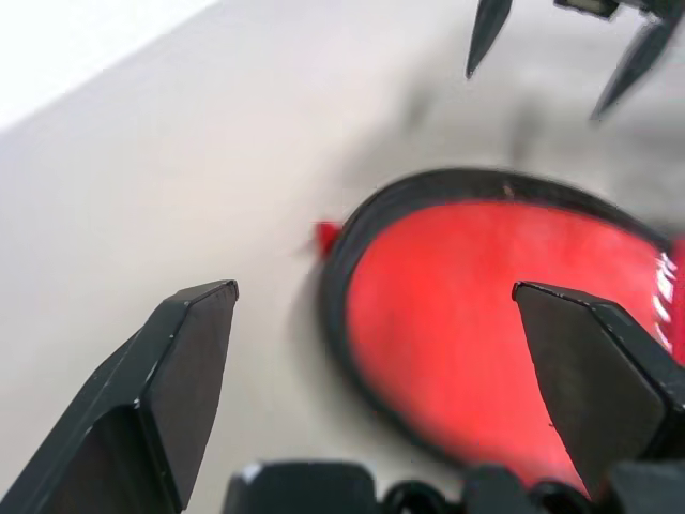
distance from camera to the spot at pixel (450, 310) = 20.9 centimeters
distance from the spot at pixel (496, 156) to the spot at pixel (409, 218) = 10.7 centimeters
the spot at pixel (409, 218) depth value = 24.6 centimeters
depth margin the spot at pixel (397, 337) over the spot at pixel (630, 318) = 12.5 centimeters
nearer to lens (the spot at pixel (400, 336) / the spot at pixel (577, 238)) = the spot at pixel (400, 336)
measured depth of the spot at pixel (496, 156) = 30.5 centimeters
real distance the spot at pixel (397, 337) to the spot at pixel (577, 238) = 12.0 centimeters
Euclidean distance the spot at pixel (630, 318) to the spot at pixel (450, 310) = 13.6 centimeters
